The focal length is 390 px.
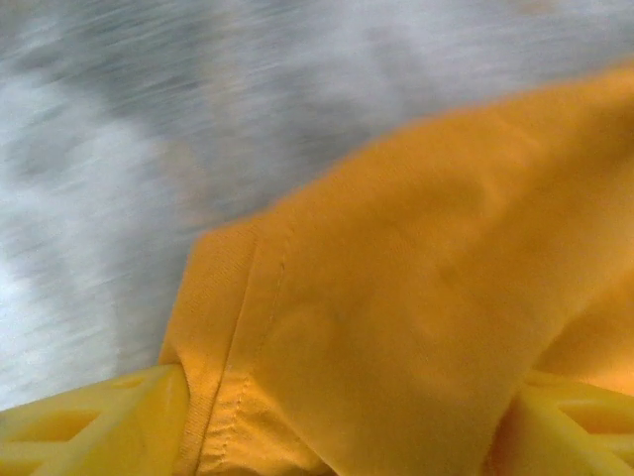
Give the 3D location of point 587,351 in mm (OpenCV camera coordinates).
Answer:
(61, 26, 89)

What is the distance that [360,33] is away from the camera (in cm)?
8.2

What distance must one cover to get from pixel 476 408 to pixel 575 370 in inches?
1.15

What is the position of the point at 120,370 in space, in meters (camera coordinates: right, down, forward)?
(-0.049, 0.032, 0.094)

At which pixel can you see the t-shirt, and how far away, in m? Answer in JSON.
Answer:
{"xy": [426, 297], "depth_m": 0.086}

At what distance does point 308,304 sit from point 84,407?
0.154 ft

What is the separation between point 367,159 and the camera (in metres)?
0.086

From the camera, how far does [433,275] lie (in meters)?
0.087

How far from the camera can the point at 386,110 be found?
0.085 m

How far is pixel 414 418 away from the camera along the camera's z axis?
0.079 metres

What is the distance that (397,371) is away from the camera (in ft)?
0.270

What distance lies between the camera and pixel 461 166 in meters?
0.086

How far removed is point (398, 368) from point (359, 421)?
0.014 meters

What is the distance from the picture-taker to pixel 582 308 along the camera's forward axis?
3.41 inches

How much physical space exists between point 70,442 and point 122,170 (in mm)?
54

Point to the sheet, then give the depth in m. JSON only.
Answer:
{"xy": [149, 129], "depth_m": 0.084}
